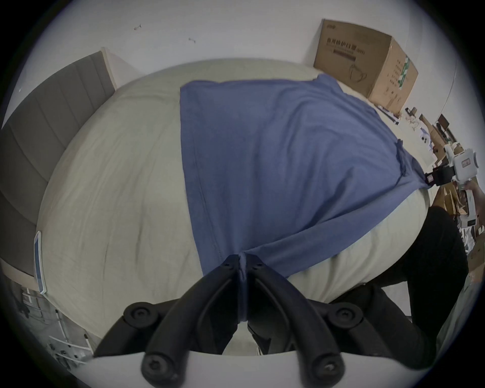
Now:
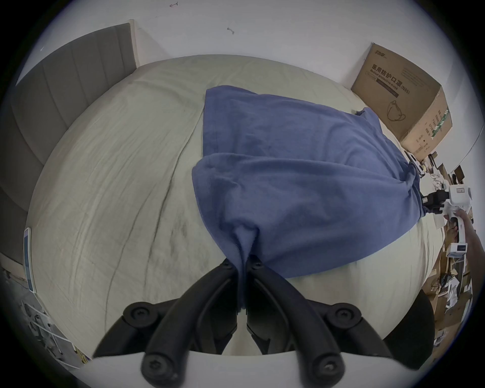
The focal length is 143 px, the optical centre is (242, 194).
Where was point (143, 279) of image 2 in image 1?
[145, 201]
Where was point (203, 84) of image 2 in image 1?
[177, 86]
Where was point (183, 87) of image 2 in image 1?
[161, 91]
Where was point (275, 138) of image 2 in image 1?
[235, 102]
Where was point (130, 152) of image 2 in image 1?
[131, 135]
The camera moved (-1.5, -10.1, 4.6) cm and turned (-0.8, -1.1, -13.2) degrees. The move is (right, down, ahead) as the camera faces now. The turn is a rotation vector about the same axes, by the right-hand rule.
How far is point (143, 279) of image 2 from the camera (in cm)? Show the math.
In image 1: (145, 201)
Lens distortion: too large to triangulate
Estimated depth ≈ 10.0 cm
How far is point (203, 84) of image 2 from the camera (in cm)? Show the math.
In image 1: (177, 86)
Lens distortion: too large to triangulate
Estimated depth ≈ 28.0 cm
